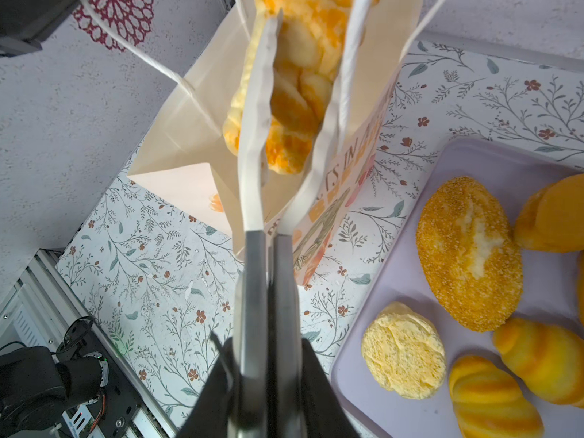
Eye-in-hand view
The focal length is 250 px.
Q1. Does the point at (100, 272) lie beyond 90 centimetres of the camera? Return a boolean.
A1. false

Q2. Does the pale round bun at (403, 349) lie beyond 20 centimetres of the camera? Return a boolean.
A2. true

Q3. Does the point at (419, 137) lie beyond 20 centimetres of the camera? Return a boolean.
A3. true

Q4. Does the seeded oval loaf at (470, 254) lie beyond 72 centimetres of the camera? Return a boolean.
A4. false

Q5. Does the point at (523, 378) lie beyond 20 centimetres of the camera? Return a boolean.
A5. true

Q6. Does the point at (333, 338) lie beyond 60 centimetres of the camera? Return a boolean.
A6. false

